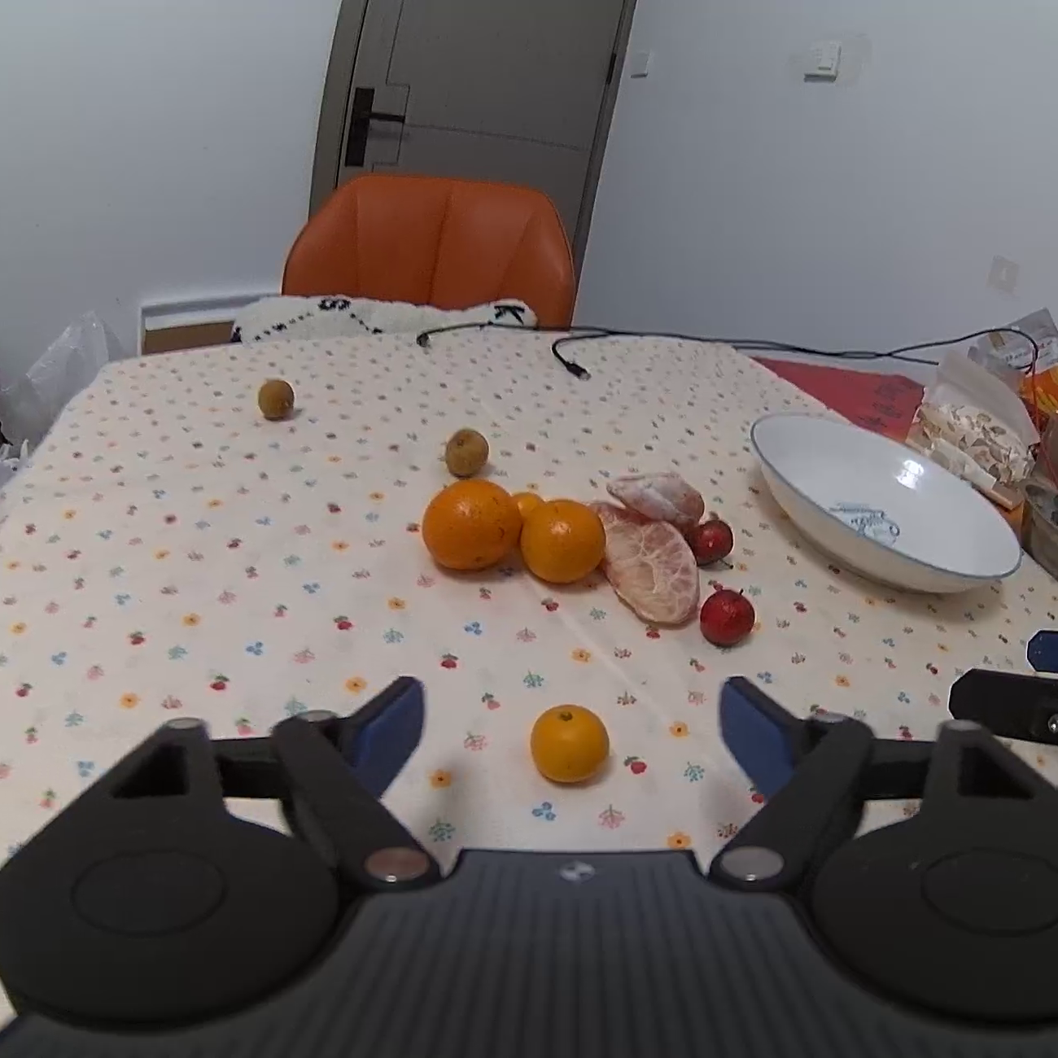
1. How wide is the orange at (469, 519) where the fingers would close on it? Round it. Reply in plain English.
roughly 4 centimeters
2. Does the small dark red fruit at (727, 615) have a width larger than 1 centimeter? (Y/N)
Y.
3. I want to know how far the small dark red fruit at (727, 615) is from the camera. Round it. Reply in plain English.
Close to 26 centimeters.
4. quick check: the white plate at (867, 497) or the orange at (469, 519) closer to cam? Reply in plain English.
The orange is the nearer one.
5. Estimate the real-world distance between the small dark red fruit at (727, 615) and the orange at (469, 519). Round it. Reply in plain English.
Approximately 12 centimeters.
